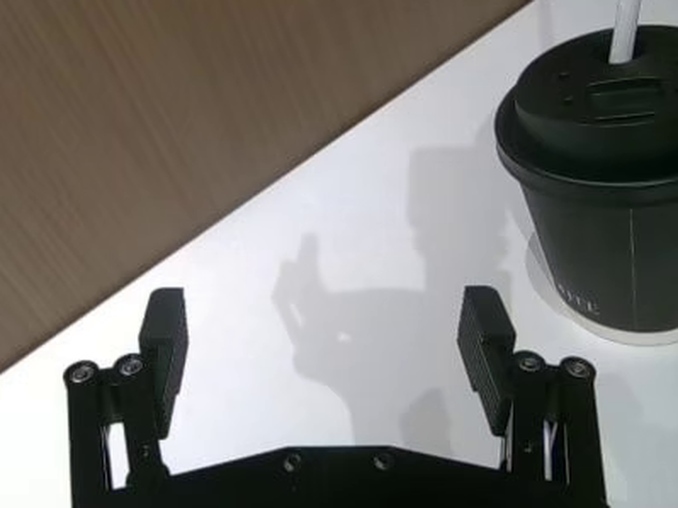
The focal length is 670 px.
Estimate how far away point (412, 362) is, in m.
0.289
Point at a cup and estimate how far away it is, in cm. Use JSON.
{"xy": [631, 155], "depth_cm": 20.8}
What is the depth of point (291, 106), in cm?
42.3
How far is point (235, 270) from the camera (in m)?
0.367
